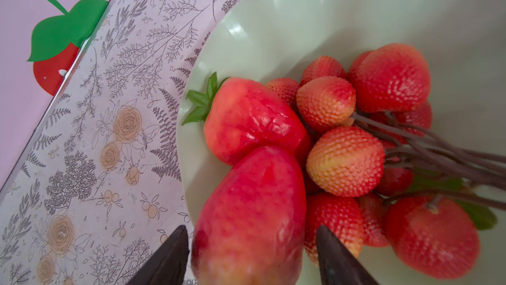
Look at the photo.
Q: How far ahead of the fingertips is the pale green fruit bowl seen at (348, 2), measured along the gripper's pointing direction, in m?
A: I'd say 0.092 metres.
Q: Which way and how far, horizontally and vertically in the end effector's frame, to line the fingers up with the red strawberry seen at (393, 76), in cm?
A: Move the gripper 7.8 centimetres to the right and 6.3 centimetres up.
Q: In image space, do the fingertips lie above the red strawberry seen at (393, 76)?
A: No.
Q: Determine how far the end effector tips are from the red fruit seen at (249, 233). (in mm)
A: 15 millimetres in a straight line.
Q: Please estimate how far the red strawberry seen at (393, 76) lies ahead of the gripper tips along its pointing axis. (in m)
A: 0.042 metres or so.
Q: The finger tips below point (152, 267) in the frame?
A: No.
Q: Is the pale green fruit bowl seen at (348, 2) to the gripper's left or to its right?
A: Right!
